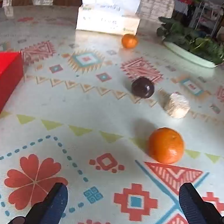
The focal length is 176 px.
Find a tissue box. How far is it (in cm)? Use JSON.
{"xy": [108, 18], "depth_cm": 31.6}
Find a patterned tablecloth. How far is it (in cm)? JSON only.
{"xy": [96, 122], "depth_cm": 18.0}
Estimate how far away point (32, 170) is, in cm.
13.2
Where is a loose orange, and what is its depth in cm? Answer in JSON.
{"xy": [166, 145], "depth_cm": 15.0}
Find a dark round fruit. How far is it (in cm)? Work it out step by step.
Position in the image: (143, 87)
Endpoints: (131, 83), (154, 91)
Apparent span = √((154 - 131)² + (91 - 83)²) = 24 px
True span ≈ 3.0 cm
Distance = focal length · true span / apparent span = 176 · 3.0 / 24 = 22.0 cm
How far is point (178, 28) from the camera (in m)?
0.370
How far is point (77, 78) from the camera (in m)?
0.219
